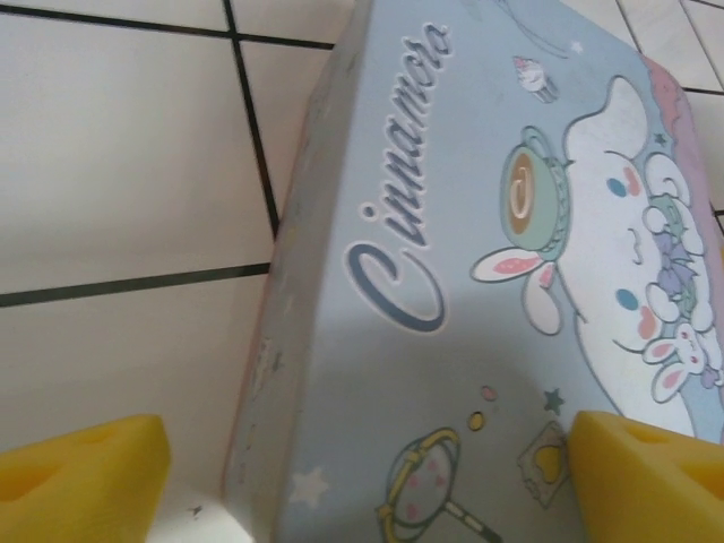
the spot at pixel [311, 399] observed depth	0.07 m
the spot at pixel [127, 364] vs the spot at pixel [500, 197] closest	The spot at pixel [500, 197]
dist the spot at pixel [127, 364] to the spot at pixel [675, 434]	0.13 m
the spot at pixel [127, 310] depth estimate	0.13 m
